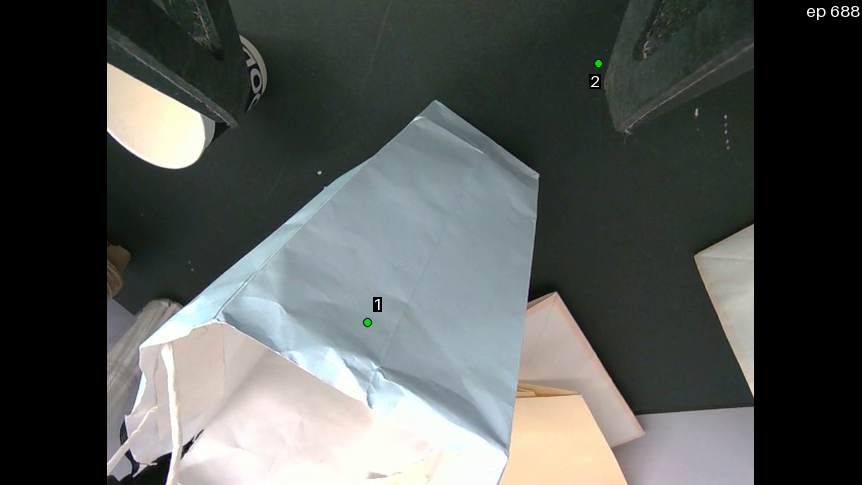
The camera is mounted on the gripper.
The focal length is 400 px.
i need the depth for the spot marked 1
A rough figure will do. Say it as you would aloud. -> Fifteen centimetres
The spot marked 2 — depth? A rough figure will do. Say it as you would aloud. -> Twenty-nine centimetres
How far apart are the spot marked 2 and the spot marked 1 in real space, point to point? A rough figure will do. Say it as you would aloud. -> Twenty-six centimetres
